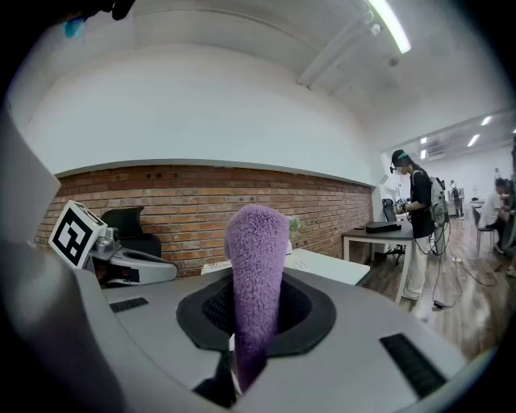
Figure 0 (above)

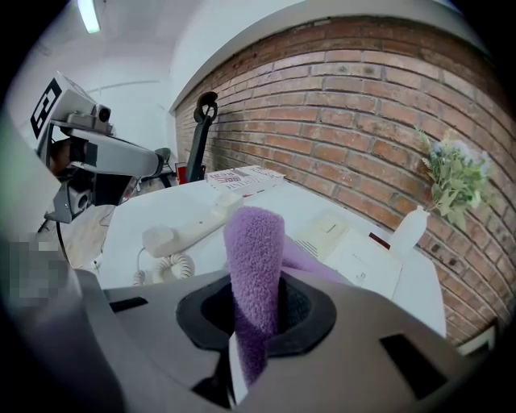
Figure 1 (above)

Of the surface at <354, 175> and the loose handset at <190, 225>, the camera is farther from the surface at <354, 175>.
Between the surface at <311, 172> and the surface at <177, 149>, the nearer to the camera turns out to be the surface at <311, 172>.
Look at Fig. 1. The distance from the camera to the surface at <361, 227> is 28.1 cm.
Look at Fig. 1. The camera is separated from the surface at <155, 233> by 14.2 cm.
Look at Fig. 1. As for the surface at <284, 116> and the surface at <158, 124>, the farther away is the surface at <158, 124>.
